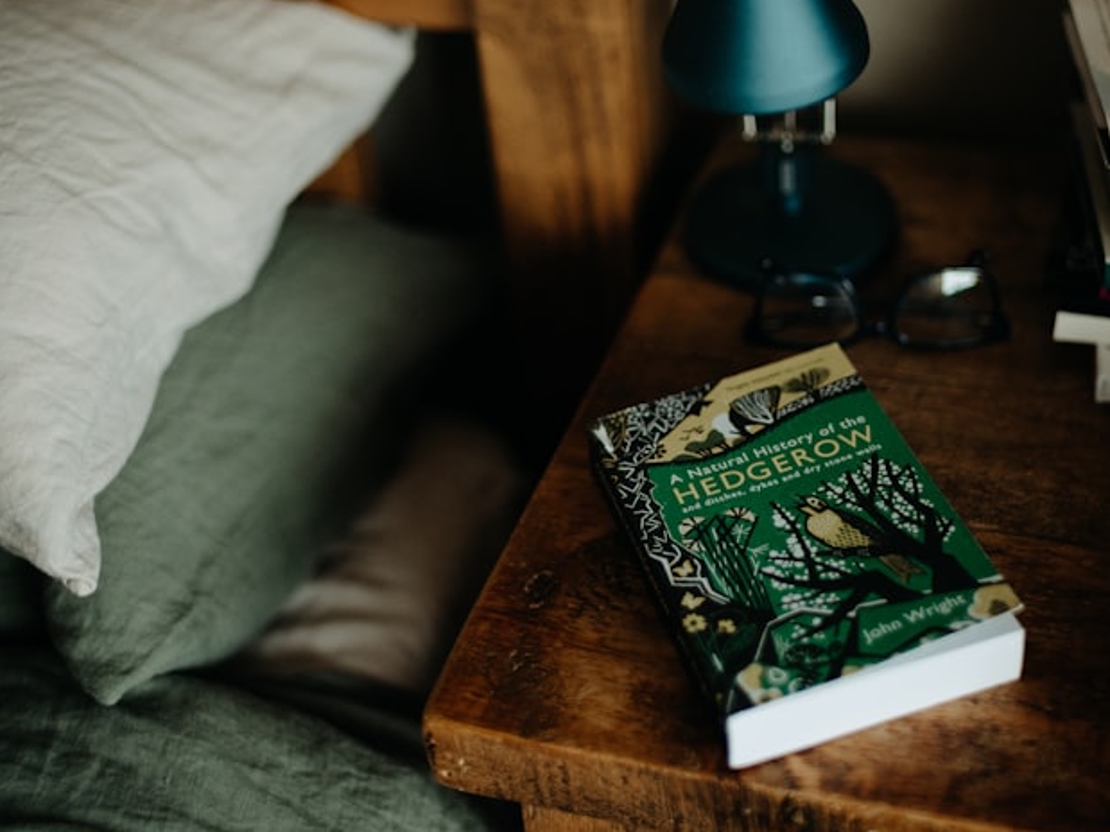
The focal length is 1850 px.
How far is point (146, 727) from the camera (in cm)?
84.5
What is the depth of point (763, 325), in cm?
91.7
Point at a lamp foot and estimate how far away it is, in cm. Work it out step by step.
Pixel: (793, 230)
Opposite edges: (685, 230), (897, 216)
Apparent size = sqrt((897 - 685)**2 + (230 - 216)**2) = 212 px
True size ~ 11.1 cm
Depth = focal length * true size / apparent size = 1850 * 11.1 / 212 = 96.9 cm
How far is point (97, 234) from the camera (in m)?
0.83
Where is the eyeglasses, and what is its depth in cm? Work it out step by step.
Pixel: (906, 323)
Opposite edges: (750, 318), (1003, 307)
Apparent size = sqrt((1003 - 750)**2 + (318 - 307)**2) = 253 px
True size ~ 12.6 cm
Depth = focal length * true size / apparent size = 1850 * 12.6 / 253 = 92.1 cm
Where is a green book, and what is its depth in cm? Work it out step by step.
Pixel: (804, 556)
Opposite edges: (657, 398), (947, 700)
Apparent size = sqrt((947 - 657)**2 + (700 - 398)**2) = 419 px
True size ~ 17.1 cm
Depth = focal length * true size / apparent size = 1850 * 17.1 / 419 = 75.5 cm
